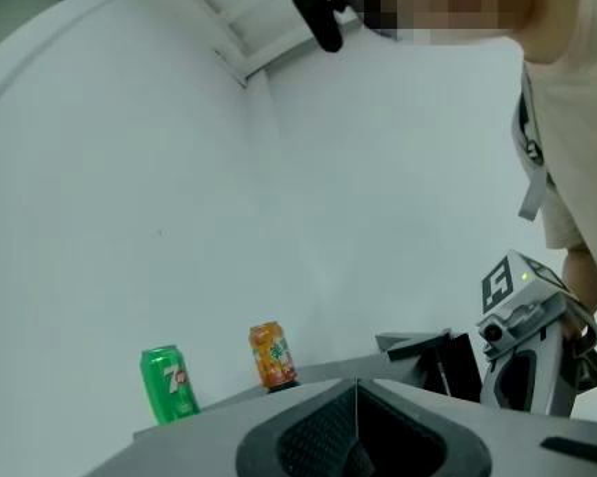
### From the camera's point of view, which is nearer: point column 397, row 126 or point column 251, row 156? Reply in plain English.
Point column 397, row 126 is the nearer one.

### What is the depth value of point column 208, row 117 (cm)? Round it. Reply in plain English.
It's roughly 84 cm from the lens.

### Give the depth of point column 469, row 137 relative to the camera. Use cm. Round it. Reply in plain English.
Close to 61 cm.

### How far off is point column 411, row 246 from whoever took this picture (cm)? Round it. Reply in plain English.
62 cm from the camera.

### Camera-to-point column 514, row 160 range (cm)? Round it. Reply in plain English.
Somewhere near 51 cm.

### Let me know the depth of point column 208, row 217. Use cm. Round it. Reply in plain English.
The camera is 64 cm from point column 208, row 217.

### How far apart, point to point, are point column 514, row 160 and point column 251, row 156 (cm)? Round it. Reply in plain English.
My estimate is 111 cm.

